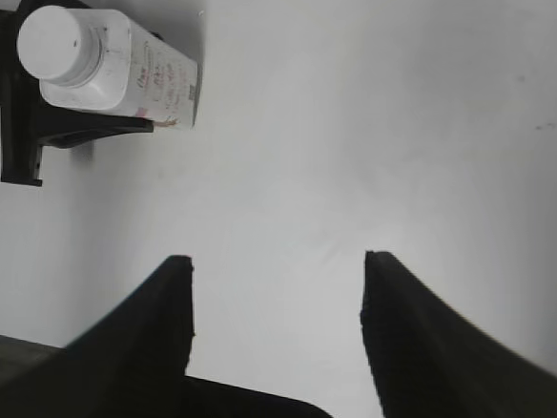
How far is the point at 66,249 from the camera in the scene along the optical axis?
391 mm

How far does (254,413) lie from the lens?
360mm

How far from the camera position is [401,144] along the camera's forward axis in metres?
0.314

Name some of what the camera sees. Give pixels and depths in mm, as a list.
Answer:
- bottle (137, 73): 271 mm

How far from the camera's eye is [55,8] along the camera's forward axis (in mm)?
239

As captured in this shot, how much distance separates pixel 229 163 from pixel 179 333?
247 millimetres

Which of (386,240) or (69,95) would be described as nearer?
(69,95)

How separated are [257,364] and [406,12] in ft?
0.884

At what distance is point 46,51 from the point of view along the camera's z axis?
23.8 centimetres

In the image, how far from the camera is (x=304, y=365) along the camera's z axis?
1.134 ft

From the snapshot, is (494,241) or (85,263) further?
(85,263)

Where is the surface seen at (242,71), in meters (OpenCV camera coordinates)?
(-0.026, -0.101, 0.338)

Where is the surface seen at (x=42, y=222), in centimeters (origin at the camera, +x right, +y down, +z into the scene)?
(-19.7, 1.1, 39.6)

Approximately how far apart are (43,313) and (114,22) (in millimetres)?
263

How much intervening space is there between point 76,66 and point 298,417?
277 mm

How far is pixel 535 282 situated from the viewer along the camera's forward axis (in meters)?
0.300

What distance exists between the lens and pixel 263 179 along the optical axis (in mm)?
341

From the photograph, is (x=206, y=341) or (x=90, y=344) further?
(x=206, y=341)
